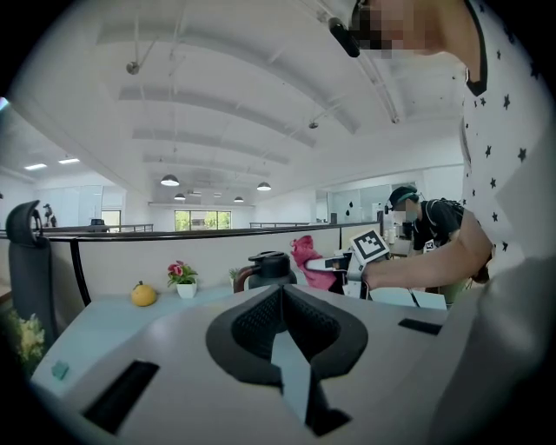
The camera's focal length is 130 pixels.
Prompt: Report the depth value at the spot at (x=278, y=179).
Response: 5.7 m

Prompt: Range to the spot at (x=221, y=149)?
Response: 3.8 m

Prompt: How far away from the viewer does the spot at (x=389, y=217) sit?
Response: 3.8 m

Prompt: Could you tell me how far apart the spot at (x=278, y=179) and the spot at (x=221, y=149) really are?
Response: 2.7 m

Prompt: Estimate the true distance between the spot at (x=254, y=173) and the spot at (x=219, y=139).
Response: 2.1 m

Prompt: Say the depth of the spot at (x=219, y=139).
Response: 3.6 m

